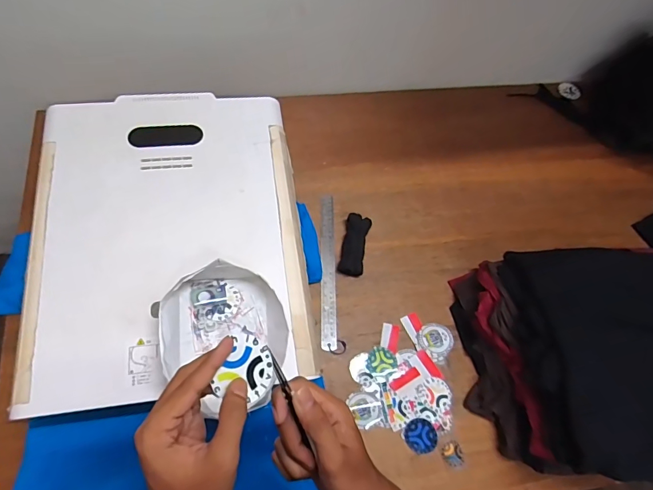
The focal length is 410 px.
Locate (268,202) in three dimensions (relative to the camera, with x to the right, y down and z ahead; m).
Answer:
(-0.095, -0.069, 0.656)

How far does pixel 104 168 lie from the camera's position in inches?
24.76

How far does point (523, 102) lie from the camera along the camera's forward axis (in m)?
1.07

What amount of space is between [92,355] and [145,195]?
252mm

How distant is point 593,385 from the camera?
2.016ft

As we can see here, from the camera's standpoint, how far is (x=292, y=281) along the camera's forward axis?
2.013ft

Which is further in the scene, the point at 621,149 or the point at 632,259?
the point at 621,149

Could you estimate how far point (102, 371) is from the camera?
517mm

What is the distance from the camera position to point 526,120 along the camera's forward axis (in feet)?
3.39

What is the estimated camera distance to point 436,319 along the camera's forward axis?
0.80 m

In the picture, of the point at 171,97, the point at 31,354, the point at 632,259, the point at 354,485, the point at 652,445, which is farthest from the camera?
the point at 632,259

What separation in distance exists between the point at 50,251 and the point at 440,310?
0.68 metres

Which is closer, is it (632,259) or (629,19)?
(632,259)

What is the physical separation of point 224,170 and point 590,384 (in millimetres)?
634

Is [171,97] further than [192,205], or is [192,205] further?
[171,97]

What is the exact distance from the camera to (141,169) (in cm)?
64.3

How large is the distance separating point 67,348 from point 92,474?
0.657 ft

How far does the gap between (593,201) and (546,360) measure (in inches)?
19.53

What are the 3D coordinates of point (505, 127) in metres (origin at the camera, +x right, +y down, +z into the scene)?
(0.426, -0.281, 1.022)

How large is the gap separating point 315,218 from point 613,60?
89.1cm

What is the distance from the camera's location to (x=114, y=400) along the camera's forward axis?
20.07 inches

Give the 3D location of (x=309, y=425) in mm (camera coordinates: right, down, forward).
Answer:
(-15, 152, 344)

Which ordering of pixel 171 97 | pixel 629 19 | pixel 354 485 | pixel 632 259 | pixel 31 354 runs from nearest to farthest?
1. pixel 354 485
2. pixel 31 354
3. pixel 171 97
4. pixel 632 259
5. pixel 629 19
